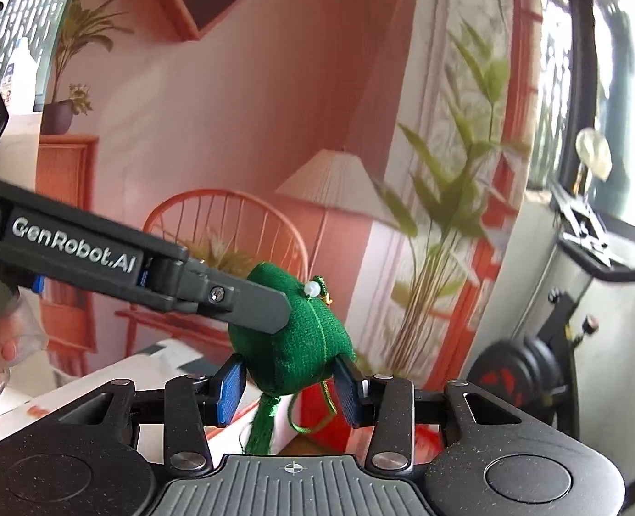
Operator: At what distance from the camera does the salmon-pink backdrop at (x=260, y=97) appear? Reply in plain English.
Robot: The salmon-pink backdrop at (x=260, y=97) appears at a camera distance of 66.5 cm.
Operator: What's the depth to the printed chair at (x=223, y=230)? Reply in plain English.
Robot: The distance from the camera to the printed chair at (x=223, y=230) is 74.4 cm.
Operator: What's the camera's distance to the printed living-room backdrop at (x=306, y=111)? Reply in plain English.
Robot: From the viewpoint of this photo, the printed living-room backdrop at (x=306, y=111) is 68.3 cm away.
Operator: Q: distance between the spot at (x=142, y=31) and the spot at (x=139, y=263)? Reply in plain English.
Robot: A straight line from the spot at (x=142, y=31) to the spot at (x=139, y=263) would be 81.1 cm long.
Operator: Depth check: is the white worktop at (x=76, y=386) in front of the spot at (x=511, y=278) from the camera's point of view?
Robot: yes
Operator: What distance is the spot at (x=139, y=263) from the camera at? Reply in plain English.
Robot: In camera coordinates, the spot at (x=139, y=263) has a depth of 7.5 cm.
